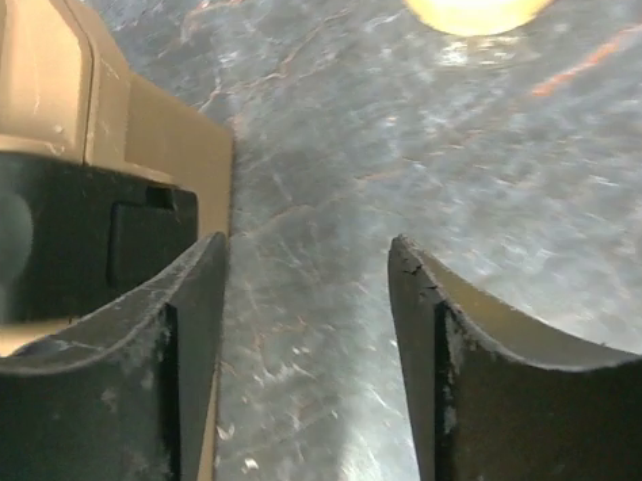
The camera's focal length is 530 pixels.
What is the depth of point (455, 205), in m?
0.307
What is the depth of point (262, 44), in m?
0.359
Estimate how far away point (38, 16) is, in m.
0.171
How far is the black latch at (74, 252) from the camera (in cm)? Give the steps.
True span ~ 4.8 cm
Edge pixels: (68, 316), (84, 165)
Apparent span = sqrt((84 - 68)**2 + (316 - 165)**2) = 152 px
Depth = focal length * true span / apparent span = 530 * 4.8 / 152 = 16.7 cm
